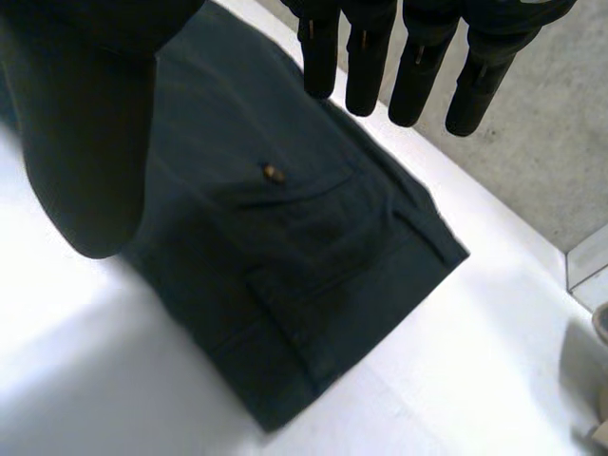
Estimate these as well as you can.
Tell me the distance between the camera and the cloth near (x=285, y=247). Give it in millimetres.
It's 203 mm away.
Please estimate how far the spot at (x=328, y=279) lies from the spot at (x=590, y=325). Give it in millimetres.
approx 418 mm
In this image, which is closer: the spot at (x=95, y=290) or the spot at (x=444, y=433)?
That's the spot at (x=95, y=290).
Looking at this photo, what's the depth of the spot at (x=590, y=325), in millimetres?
It's roughly 440 mm from the lens.
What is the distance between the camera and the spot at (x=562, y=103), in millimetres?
565 mm.
